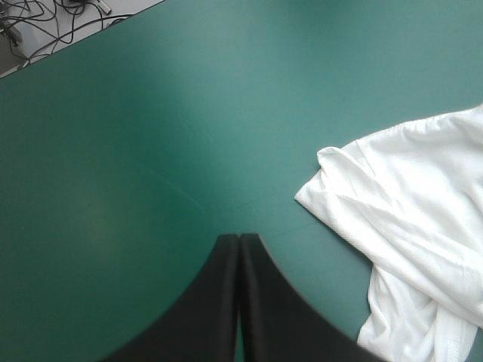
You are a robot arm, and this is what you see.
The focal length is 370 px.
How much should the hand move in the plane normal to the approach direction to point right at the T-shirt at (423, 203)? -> Right by 6.7 inches / down by 3.4 inches
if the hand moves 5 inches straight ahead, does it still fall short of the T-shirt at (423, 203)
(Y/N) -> Y
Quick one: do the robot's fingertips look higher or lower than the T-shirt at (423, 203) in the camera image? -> Lower
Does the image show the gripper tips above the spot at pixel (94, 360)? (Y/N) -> Y
